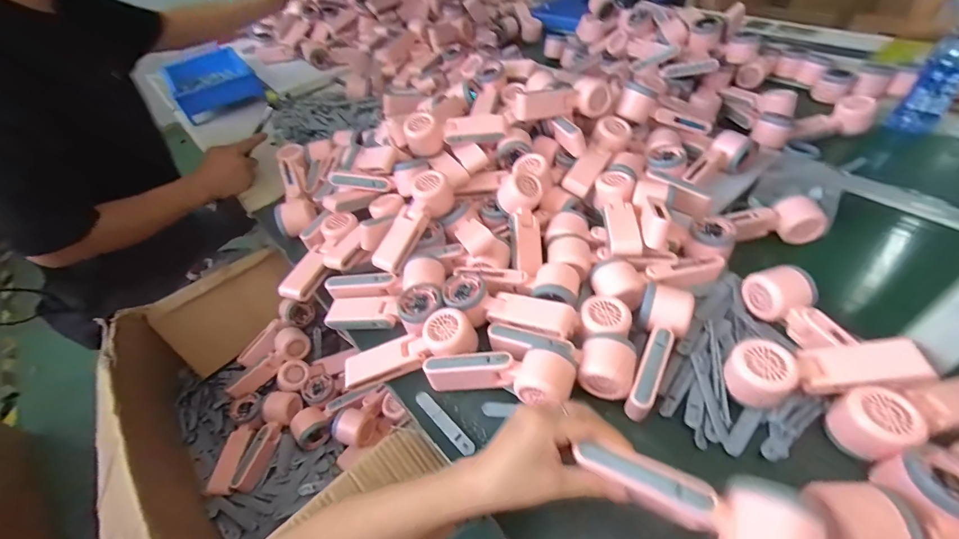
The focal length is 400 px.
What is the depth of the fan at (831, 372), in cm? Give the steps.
Edges: (723, 375), (937, 372)
True span ~ 22.0 cm
Span in the image = sqrt((937 - 723)**2 + (375 - 372)**2) = 214 px
Depth = focal length * true span / span in the image = 400 * 22.0 / 214 = 41.1 cm
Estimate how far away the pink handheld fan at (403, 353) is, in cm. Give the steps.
Edges: (344, 368), (472, 325)
True span ~ 16.8 cm
Span in the image = sqrt((472 - 344)**2 + (368 - 325)**2) = 135 px
Depth = focal length * true span / span in the image = 400 * 16.8 / 135 = 49.8 cm
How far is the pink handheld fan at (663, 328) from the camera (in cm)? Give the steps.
Edges: (674, 287), (630, 418)
True span ~ 15.9 cm
Span in the image = sqrt((674 - 630)**2 + (418 - 287)**2) = 138 px
Depth = focal length * true span / span in the image = 400 * 15.9 / 138 = 46.1 cm
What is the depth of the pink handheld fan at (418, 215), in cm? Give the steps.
Edges: (442, 174), (390, 272)
True span ~ 16.6 cm
Span in the image = sqrt((442 - 390)**2 + (272 - 174)**2) = 111 px
Depth = focal length * true span / span in the image = 400 * 16.6 / 111 = 59.8 cm
